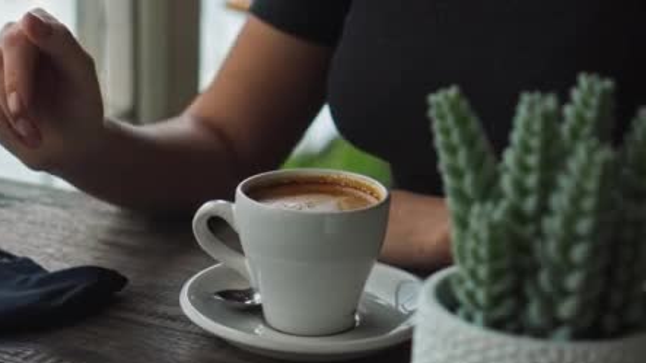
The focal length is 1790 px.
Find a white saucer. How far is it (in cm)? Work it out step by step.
Position in the image: (271, 343)
Endpoints: (181, 308), (411, 319)
Size in the image = √((411 - 181)² + (319 - 308)²) = 230 px
Real size ≈ 15.5 cm
Depth = focal length · real size / size in the image = 1790 · 15.5 / 230 = 120.6 cm
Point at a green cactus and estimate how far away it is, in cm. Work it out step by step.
Position in the image: (530, 190)
Endpoints: (524, 327), (535, 94)
Size in the image = √((535 - 524)² + (327 - 94)²) = 233 px
Real size ≈ 11.7 cm
Depth = focal length · real size / size in the image = 1790 · 11.7 / 233 = 89.9 cm
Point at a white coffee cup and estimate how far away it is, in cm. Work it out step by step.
Position in the image: (301, 252)
Endpoints: (194, 217), (368, 274)
Size in the image = √((368 - 194)² + (274 - 217)²) = 183 px
Real size ≈ 11.7 cm
Depth = focal length · real size / size in the image = 1790 · 11.7 / 183 = 114.4 cm
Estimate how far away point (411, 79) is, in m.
1.480
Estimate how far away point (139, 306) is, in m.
1.243
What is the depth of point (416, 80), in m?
1.477
